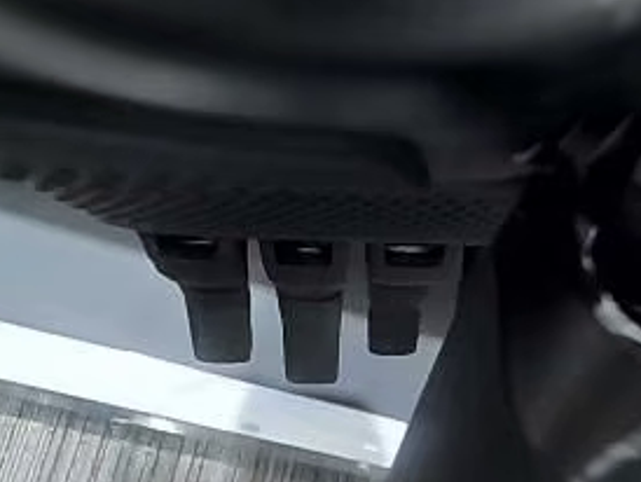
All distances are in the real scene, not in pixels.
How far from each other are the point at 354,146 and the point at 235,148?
0.40 inches

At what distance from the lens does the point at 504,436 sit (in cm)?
5.9

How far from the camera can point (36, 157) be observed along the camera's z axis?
67mm

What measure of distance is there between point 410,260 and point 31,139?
0.219 feet

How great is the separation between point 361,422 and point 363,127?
1.418 ft

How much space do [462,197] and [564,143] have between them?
0.01m

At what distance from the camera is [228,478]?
582 millimetres

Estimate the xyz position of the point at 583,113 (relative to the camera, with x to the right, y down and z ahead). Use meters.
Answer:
(0.021, -0.010, 0.057)

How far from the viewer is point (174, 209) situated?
0.268 ft

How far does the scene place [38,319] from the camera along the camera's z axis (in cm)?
45.7

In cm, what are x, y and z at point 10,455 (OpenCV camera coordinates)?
(-24.4, 17.0, 56.2)

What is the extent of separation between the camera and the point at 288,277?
0.463 ft

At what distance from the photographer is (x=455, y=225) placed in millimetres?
81

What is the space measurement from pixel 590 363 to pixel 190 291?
9.8 centimetres

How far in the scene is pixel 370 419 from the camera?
47.1 cm

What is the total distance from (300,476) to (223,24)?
0.58 metres

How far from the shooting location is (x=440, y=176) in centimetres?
6.4

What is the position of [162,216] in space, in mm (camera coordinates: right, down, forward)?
(-18, -2, 84)
